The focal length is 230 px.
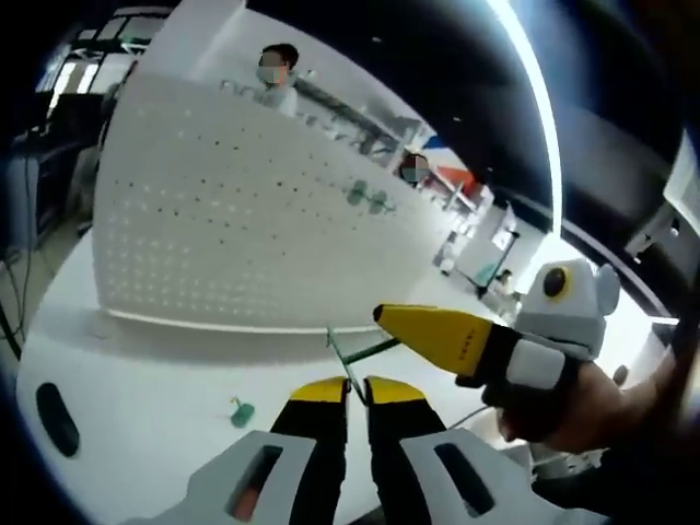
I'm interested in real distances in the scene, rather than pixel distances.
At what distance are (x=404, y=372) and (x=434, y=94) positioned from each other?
322.5 cm

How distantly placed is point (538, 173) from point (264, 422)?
14.069 ft

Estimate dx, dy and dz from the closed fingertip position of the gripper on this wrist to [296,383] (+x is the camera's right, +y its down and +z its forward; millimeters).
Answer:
(-96, 151, 237)

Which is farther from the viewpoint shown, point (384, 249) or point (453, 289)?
point (453, 289)

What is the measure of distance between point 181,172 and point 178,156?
0.020m

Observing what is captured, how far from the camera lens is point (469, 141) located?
304.9cm

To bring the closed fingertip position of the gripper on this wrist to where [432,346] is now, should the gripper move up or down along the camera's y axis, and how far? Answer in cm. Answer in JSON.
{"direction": "up", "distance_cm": 1.9}

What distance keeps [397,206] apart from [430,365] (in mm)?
455

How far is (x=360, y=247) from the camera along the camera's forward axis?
438 millimetres

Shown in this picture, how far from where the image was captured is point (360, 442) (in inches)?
11.84

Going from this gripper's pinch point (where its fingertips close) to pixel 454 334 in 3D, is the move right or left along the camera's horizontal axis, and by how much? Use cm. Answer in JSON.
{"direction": "right", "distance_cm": 4.3}

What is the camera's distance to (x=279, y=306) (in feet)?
1.364

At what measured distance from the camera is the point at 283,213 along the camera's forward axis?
32.2cm

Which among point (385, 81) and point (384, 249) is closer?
point (384, 249)

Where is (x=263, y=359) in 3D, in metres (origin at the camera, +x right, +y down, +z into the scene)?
(-0.162, 0.163, 0.370)

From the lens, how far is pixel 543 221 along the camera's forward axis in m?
3.992

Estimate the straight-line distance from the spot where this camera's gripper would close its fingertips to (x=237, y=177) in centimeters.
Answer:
25.8

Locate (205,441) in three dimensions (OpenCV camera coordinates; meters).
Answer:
(-0.188, 0.220, 0.186)

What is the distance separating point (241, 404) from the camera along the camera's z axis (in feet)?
0.886

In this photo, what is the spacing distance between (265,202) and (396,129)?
3.112 m

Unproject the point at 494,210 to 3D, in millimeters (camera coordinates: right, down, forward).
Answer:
(3345, -1349, 4676)

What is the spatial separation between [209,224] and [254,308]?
0.587 feet

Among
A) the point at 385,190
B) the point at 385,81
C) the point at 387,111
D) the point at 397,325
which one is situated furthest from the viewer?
the point at 387,111

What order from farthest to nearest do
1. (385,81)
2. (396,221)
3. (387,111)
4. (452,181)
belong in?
(452,181), (387,111), (385,81), (396,221)

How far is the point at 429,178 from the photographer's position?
336.1 cm

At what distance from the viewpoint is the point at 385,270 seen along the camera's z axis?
517 millimetres
